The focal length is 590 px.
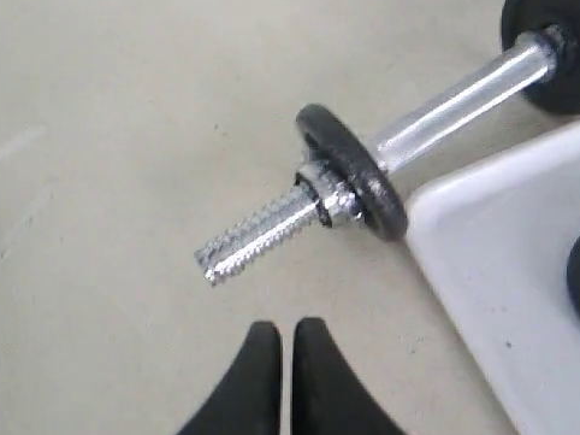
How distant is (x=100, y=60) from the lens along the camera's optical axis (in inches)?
23.00

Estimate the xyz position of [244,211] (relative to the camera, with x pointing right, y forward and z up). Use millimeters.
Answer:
(-32, 413, 4)

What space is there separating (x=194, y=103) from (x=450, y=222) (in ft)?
0.820

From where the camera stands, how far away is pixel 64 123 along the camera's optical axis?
1.741ft

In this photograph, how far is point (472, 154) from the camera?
397 millimetres

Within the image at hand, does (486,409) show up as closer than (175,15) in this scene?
Yes

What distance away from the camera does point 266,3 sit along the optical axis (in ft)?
1.901

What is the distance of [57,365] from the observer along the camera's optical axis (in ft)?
1.218

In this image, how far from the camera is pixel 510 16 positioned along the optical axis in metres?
0.393

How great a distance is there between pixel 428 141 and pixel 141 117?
269 mm

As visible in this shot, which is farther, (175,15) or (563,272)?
(175,15)

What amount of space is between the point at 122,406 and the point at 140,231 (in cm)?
12.7

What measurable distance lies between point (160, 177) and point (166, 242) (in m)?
0.066

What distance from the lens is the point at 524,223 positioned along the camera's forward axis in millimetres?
352

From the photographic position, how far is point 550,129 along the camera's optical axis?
1.295ft

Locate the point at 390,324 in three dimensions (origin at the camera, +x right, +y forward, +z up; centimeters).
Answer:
(5.6, 33.6, -6.0)

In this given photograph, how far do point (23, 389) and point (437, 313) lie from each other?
0.252 meters

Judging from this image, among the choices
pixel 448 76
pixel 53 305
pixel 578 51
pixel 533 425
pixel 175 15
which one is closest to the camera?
pixel 533 425

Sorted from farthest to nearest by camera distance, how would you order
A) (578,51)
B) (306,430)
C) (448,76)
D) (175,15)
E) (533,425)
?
(175,15), (448,76), (578,51), (533,425), (306,430)

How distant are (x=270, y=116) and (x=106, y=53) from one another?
0.221m

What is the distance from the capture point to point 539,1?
14.36 inches

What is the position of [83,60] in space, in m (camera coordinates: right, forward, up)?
(-0.206, 0.592, 0.156)

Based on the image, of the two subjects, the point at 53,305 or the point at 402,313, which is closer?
the point at 402,313
